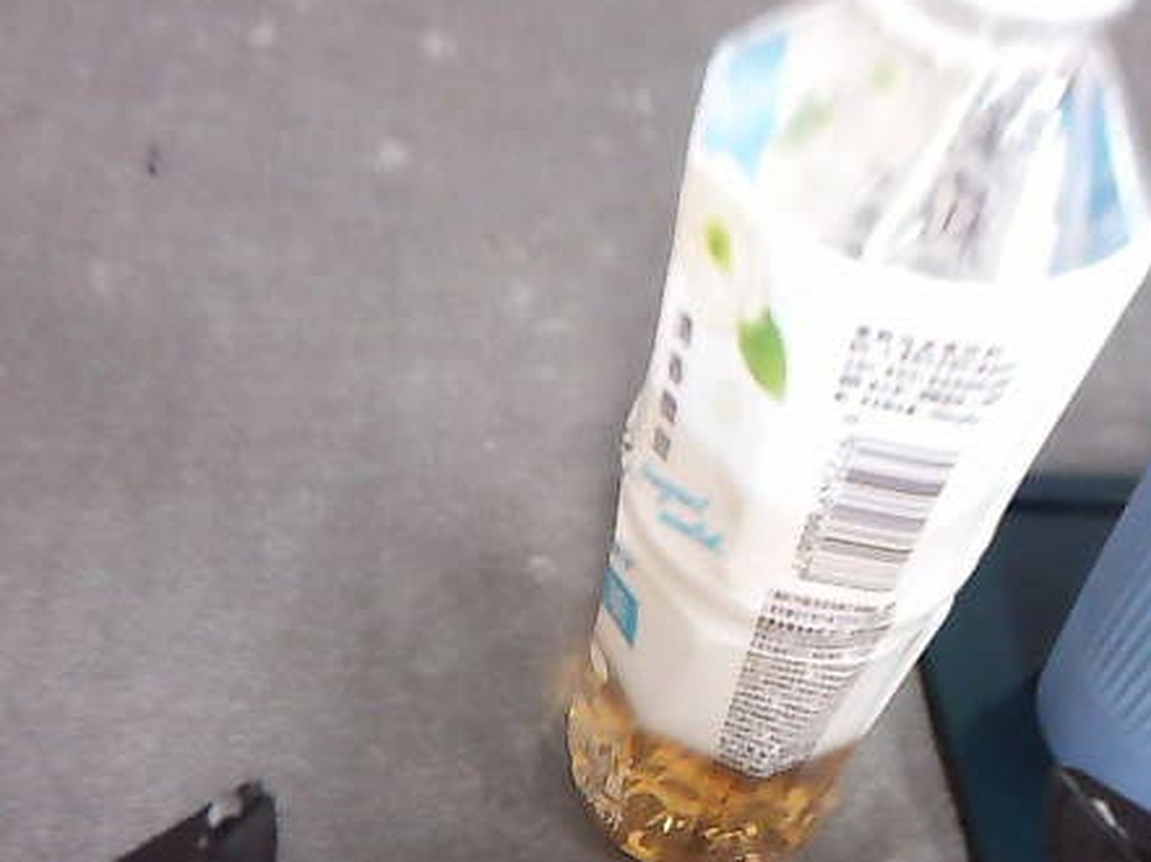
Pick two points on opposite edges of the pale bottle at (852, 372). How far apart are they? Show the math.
True size ~ 5.9 cm
Opposite edges: (657, 330), (1058, 418)
Apparent size = sqrt((1058 - 657)**2 + (418 - 330)**2) = 411 px
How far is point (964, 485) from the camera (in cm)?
16.6
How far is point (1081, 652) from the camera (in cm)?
27.5
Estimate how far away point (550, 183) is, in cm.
40.8
